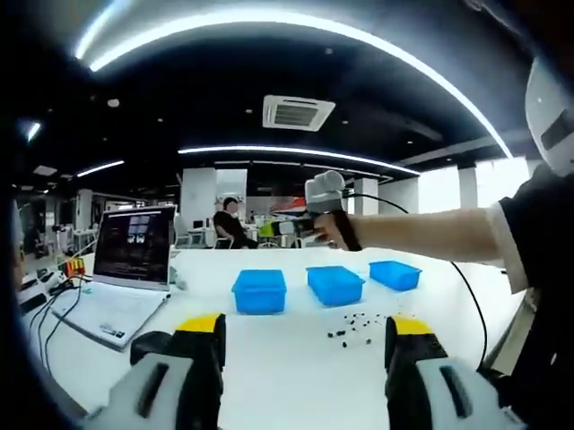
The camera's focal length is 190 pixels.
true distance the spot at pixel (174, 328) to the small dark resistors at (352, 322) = 35 centimetres
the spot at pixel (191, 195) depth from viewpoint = 465 centimetres
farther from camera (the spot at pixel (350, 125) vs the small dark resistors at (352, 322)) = the spot at pixel (350, 125)
